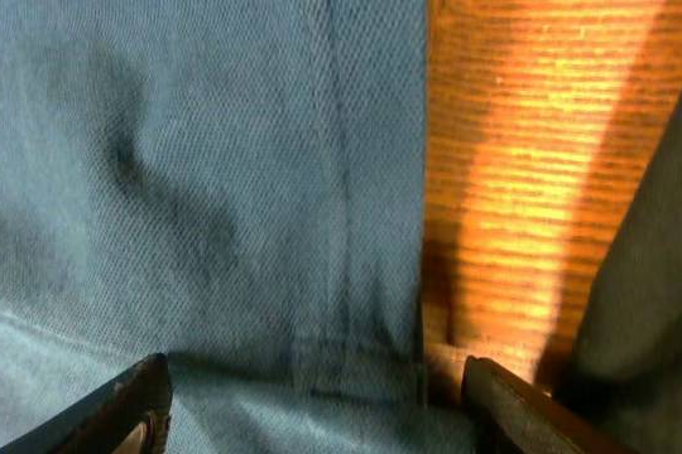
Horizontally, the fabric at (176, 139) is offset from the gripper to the left.
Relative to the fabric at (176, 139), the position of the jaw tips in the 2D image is lower.
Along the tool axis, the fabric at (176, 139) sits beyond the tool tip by 2.9 cm.
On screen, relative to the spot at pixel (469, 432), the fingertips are higher.
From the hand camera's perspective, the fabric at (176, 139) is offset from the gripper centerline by 4.9 cm up.
